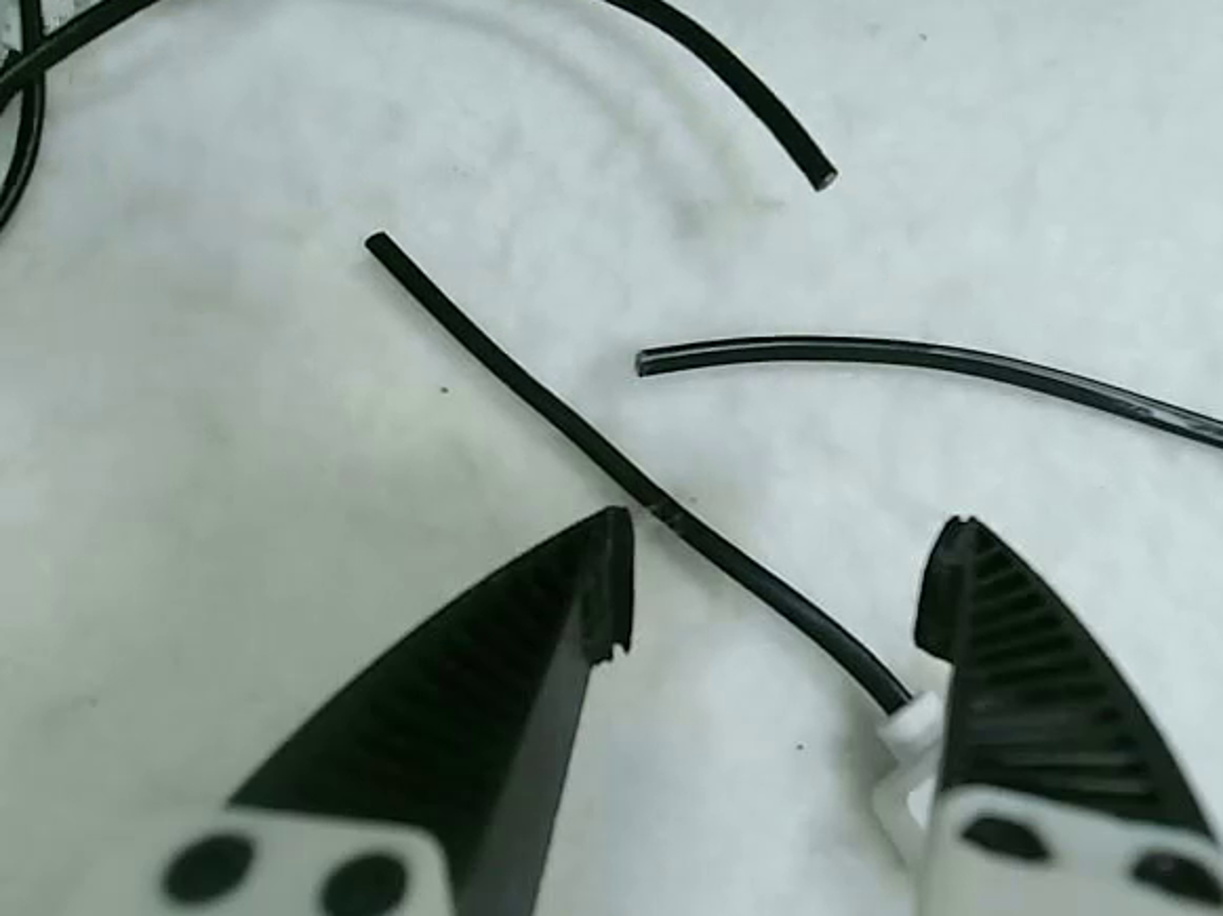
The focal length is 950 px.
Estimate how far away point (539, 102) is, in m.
0.213
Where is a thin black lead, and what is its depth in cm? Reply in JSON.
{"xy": [613, 453], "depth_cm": 18.3}
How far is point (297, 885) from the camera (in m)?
0.070
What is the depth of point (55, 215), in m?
0.200
